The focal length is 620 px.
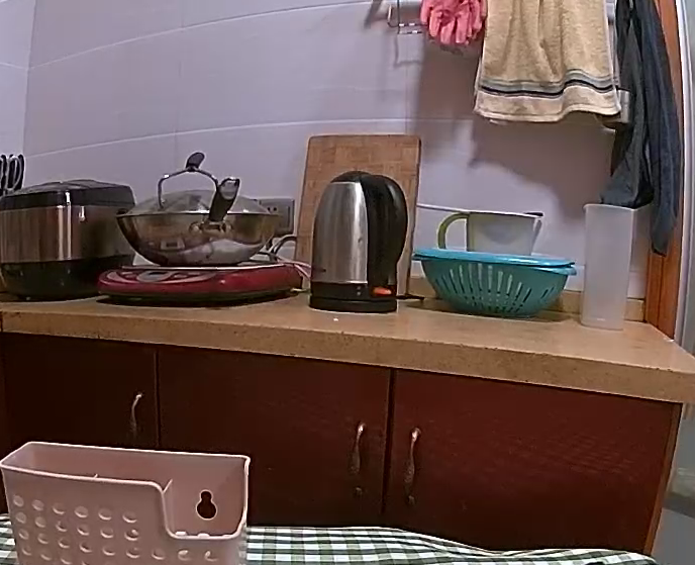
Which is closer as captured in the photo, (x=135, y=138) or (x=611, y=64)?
(x=611, y=64)

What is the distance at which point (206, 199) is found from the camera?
104.6 cm

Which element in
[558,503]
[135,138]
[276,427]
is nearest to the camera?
[558,503]

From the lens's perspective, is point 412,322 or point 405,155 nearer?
point 412,322

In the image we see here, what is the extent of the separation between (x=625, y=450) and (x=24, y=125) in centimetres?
180.7

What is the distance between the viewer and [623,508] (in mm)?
701

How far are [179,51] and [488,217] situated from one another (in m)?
0.937

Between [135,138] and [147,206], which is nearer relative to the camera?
[147,206]

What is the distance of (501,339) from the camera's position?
2.633 feet

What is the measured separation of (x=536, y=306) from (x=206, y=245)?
1.932 feet

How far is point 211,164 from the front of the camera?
1.492 m

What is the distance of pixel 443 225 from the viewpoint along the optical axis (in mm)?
1131

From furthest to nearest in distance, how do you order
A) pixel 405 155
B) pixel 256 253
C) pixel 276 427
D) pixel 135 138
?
pixel 135 138 → pixel 405 155 → pixel 256 253 → pixel 276 427

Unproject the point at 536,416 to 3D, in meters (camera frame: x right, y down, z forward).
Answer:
(0.236, 0.159, 0.732)

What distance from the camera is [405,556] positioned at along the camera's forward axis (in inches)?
22.59

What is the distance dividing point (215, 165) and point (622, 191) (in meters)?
0.930

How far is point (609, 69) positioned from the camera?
1.108 meters

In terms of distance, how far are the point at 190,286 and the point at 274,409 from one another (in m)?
0.287

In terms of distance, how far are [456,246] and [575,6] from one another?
572mm

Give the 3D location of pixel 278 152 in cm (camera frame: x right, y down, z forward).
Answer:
(-15.8, -31.0, 143.8)

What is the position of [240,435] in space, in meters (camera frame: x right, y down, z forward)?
(-0.153, 0.216, 0.861)

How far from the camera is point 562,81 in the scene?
3.758 ft

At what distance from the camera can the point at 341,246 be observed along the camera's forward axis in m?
1.024
